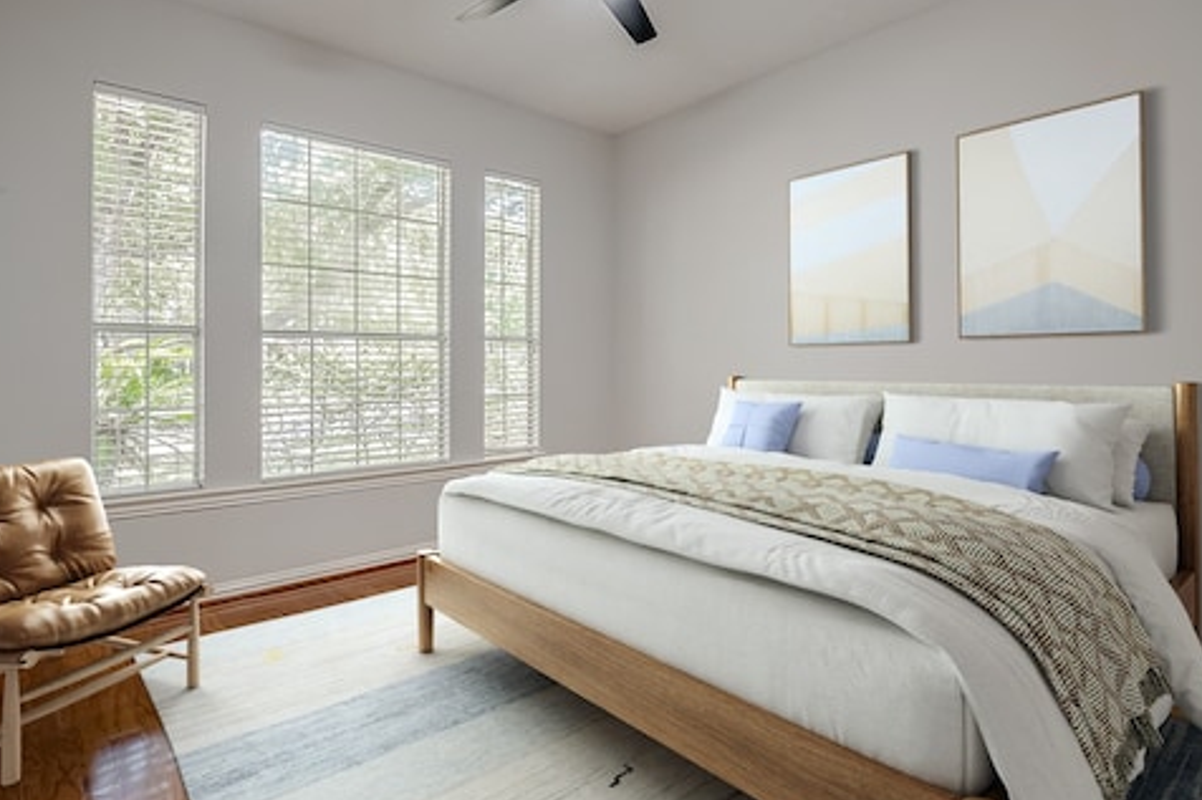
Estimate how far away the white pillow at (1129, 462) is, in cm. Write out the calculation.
Edges: (1132, 417), (1131, 507)
Actual size ≈ 32.7 cm
Size in pixels = √((1132 - 1131)² + (507 - 417)²) = 90 px
Focal length ≈ 680 px
Depth = focal length × actual size / size in pixels = 680 × 32.7 / 90 = 247.1 cm
